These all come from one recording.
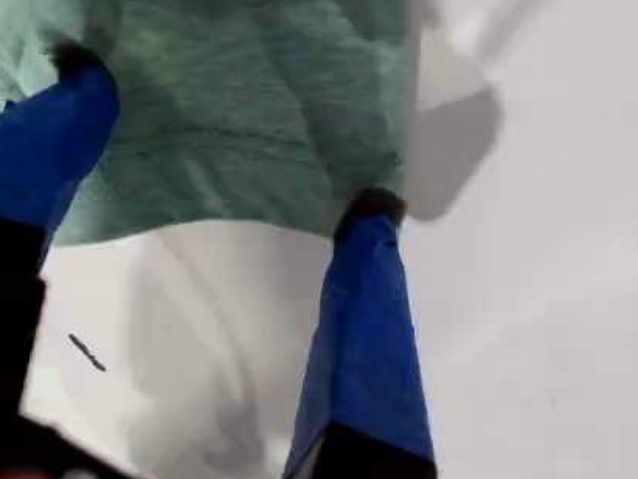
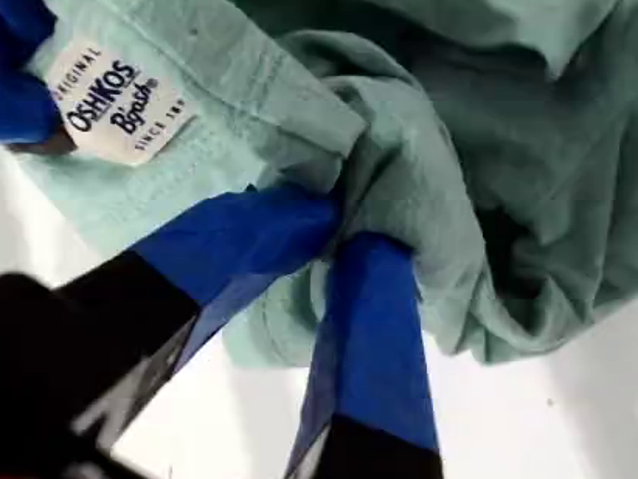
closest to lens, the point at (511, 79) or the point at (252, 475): the point at (511, 79)
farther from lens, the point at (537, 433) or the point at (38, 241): the point at (38, 241)
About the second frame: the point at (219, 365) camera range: 0.31 m
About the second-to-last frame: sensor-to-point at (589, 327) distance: 0.21 m
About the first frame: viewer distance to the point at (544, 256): 0.20 m
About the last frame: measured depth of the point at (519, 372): 0.23 m
